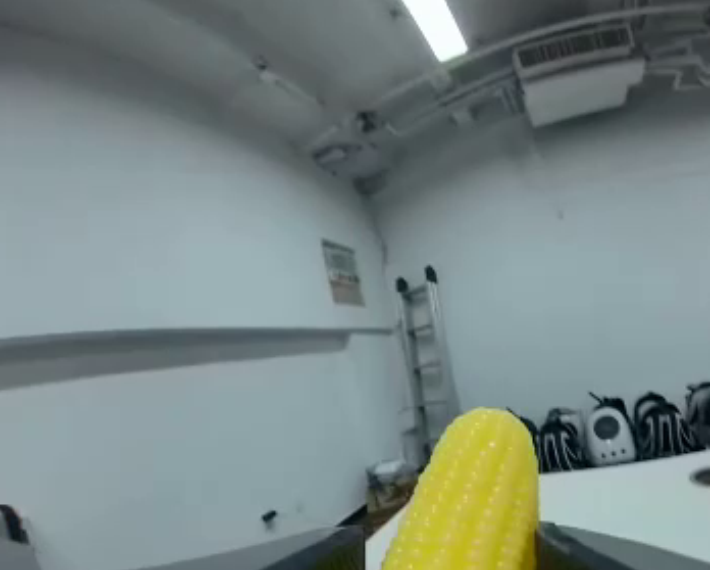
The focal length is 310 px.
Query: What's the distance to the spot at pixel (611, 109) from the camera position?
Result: about 2199 mm
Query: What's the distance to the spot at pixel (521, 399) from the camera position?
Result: about 2259 mm
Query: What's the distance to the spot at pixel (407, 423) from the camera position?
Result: about 2789 mm
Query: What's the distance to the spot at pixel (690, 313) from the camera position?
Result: about 1532 mm
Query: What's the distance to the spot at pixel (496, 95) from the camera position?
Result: about 2478 mm
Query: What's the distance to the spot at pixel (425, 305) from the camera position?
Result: about 3001 mm
